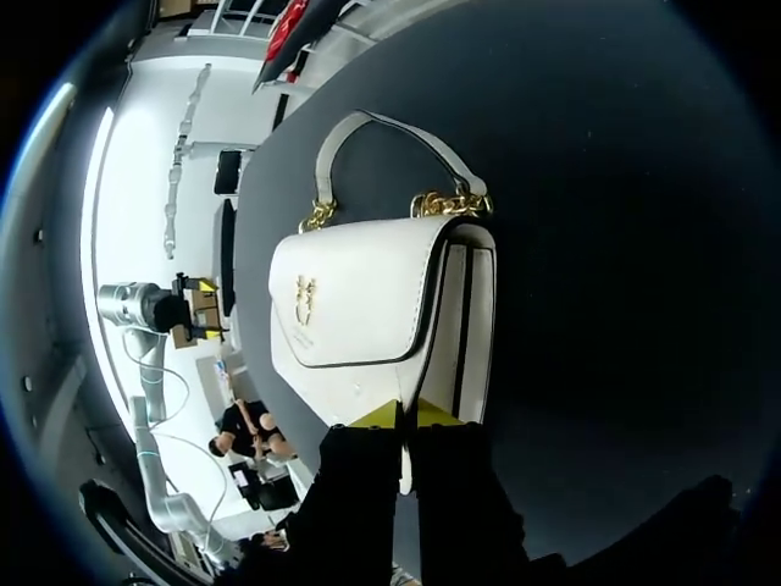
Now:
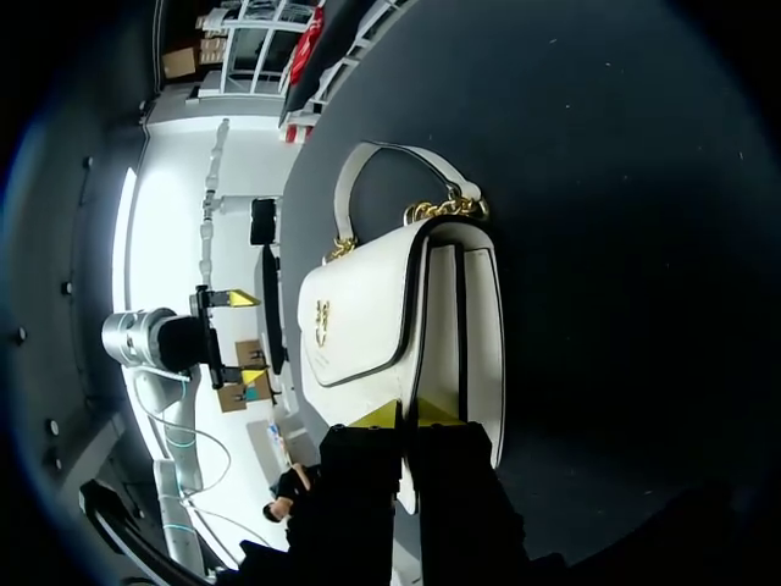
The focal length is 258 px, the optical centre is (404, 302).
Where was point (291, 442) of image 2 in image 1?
[235, 378]
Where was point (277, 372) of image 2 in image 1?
[227, 315]
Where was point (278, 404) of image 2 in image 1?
[226, 341]
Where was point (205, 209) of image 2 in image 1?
[176, 154]
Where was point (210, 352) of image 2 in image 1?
[185, 317]
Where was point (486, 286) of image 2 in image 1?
moved
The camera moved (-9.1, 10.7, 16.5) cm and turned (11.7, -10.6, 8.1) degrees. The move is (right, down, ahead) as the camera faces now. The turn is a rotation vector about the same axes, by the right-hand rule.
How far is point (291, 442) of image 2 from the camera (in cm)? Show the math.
Match in image 1: (235, 378)
Lens distortion: too large to triangulate
Depth ≈ 220.3 cm
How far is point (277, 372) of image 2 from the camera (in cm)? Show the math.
Match in image 1: (227, 315)
Lens distortion: too large to triangulate
Depth ≈ 122.8 cm
